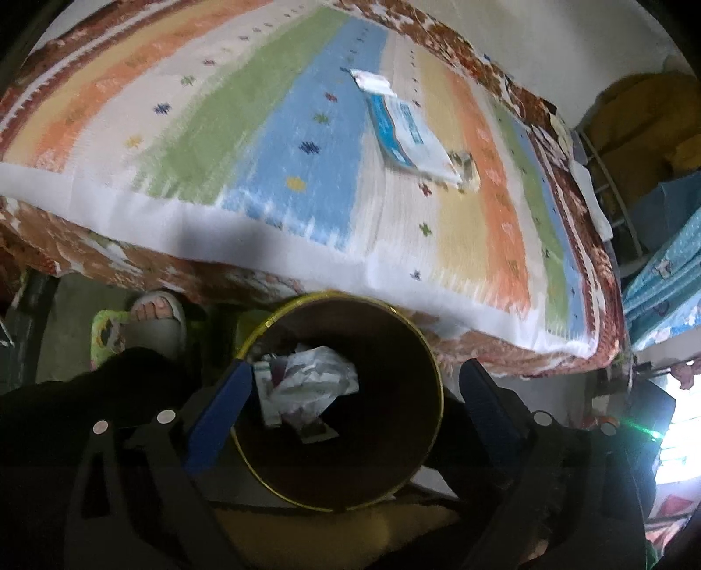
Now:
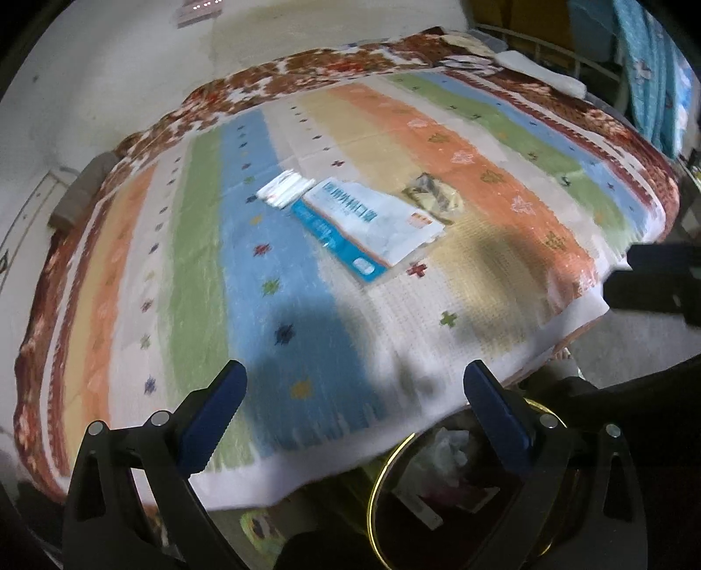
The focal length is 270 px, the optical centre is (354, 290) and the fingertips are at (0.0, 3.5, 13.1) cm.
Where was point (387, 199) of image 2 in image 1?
[436, 143]
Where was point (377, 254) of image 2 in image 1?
[410, 158]
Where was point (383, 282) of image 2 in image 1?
[399, 175]
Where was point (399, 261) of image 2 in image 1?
[423, 172]
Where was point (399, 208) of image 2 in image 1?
[440, 153]
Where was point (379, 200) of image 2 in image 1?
[431, 139]
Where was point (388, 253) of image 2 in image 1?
[417, 163]
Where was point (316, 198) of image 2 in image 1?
[391, 104]
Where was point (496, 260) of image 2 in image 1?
[473, 234]
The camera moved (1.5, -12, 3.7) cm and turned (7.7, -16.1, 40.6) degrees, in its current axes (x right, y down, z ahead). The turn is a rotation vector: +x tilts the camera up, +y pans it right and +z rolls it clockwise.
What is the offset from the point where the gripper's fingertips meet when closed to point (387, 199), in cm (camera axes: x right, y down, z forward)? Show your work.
Same point in image 1: (436, 143)
Lens distortion: too large to triangulate
Depth by eye ≈ 29.7 cm
Right of the camera ≈ 3.8 cm
Down from the camera ≈ -10.5 cm
Offset = (right, down, depth) − fingertips = (3.8, -10.5, 29.7) − (0.0, 3.5, 13.1) = (3.8, -14.0, 16.6) cm
Would the fingertips close on that exact spot? no
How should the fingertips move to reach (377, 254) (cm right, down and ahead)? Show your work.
Same point in image 1: (410, 158)
Lens distortion: too large to triangulate
Depth by eye ≈ 26.1 cm
Right of the camera = (x − centre x) × depth ÷ focal length = (377 − 354) × 26.1 ÷ 270 = 2.2 cm
Down from the camera = (y − centre y) × depth ÷ focal length = (254 − 290) × 26.1 ÷ 270 = -3.5 cm
Offset = (right, down, depth) − fingertips = (2.2, -3.5, 26.1) − (0.0, 3.5, 13.1) = (2.2, -7.0, 13.0) cm
Would the fingertips close on that exact spot? no
